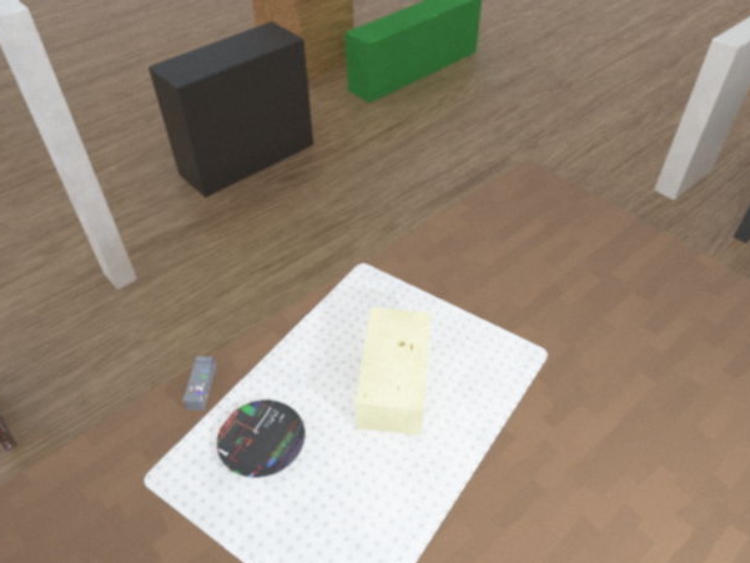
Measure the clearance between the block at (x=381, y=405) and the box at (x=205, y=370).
around 27.3 centimetres
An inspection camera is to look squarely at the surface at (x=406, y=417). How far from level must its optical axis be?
around 0 deg
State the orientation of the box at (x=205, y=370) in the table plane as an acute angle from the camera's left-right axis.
around 87 deg
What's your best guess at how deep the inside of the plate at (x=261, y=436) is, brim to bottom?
around 0.9 centimetres
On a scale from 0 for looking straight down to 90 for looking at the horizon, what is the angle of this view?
around 44 deg
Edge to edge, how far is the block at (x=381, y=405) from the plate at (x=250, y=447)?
around 8.7 centimetres
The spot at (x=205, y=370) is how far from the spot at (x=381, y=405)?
around 33.9 centimetres
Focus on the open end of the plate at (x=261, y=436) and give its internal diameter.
around 14.3 centimetres
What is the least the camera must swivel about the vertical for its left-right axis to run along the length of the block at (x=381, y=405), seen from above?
around 83 deg
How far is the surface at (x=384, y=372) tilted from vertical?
around 90 deg
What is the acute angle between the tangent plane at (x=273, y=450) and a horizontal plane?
around 0 deg
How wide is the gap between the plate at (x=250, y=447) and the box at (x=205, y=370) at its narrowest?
around 5.0 centimetres
